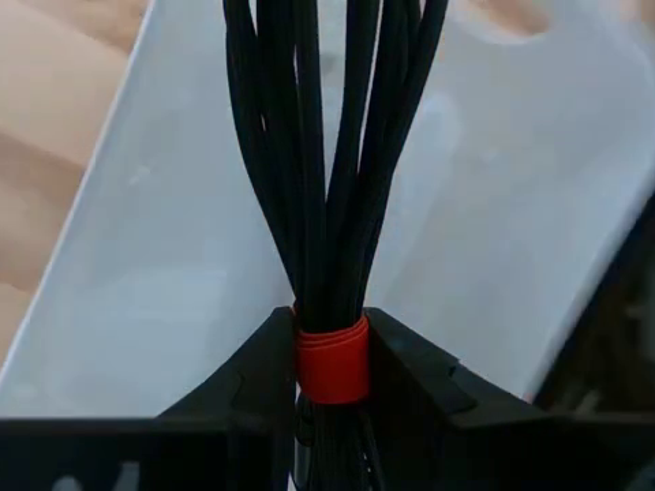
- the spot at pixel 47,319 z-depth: 15.4 cm
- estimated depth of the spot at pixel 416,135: 18.7 cm
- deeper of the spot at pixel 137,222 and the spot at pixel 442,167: The spot at pixel 442,167
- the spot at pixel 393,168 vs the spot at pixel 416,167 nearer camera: The spot at pixel 393,168
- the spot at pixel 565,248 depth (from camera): 22.7 cm
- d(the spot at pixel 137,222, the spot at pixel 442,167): 12.8 cm
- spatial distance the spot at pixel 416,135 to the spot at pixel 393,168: 10.2 cm
